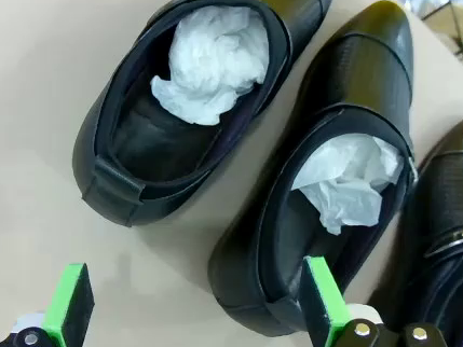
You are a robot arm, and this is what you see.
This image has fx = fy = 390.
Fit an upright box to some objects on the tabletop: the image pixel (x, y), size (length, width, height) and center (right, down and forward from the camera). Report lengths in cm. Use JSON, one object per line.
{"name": "black leather shoe", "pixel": [361, 80], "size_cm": [25.8, 7.3, 9.2], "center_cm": [7.0, -2.7, 24.1]}

